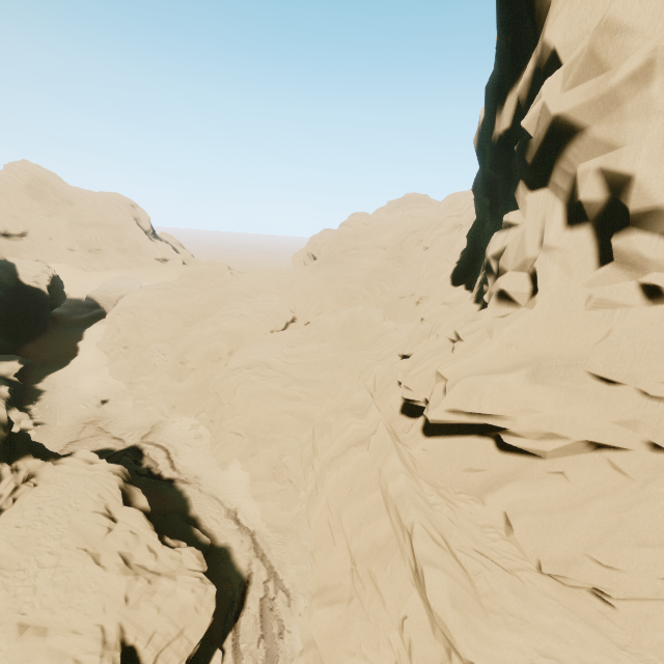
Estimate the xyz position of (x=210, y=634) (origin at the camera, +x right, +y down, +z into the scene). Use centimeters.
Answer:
(-706, 1752, 1923)

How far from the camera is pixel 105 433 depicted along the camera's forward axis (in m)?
35.7

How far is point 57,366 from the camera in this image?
4941 centimetres

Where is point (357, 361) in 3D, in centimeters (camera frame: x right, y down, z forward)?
(231, 268, 3012)

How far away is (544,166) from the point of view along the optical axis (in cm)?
781

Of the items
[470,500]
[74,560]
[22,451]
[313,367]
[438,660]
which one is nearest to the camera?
[438,660]

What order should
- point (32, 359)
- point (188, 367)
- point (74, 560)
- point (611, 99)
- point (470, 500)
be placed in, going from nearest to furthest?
point (611, 99)
point (470, 500)
point (74, 560)
point (188, 367)
point (32, 359)

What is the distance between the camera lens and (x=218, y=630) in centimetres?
1956

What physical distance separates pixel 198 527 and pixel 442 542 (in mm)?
24417

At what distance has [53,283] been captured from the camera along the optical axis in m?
56.5

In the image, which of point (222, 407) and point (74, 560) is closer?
point (74, 560)

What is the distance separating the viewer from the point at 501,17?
8328 millimetres

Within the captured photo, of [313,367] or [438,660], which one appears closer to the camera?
[438,660]

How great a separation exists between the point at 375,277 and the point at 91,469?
33.3 metres

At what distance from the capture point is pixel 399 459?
30.0 feet

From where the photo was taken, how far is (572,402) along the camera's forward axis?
7.69m

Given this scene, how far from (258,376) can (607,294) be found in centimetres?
2772

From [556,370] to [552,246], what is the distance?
3.01 meters

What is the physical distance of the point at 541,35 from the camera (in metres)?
7.50

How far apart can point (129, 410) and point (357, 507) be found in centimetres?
3956

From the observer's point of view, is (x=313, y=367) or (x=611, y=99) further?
(x=313, y=367)

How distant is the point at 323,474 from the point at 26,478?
20.9m

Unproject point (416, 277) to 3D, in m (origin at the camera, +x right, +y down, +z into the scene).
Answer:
(10.51, -6.77, 41.28)
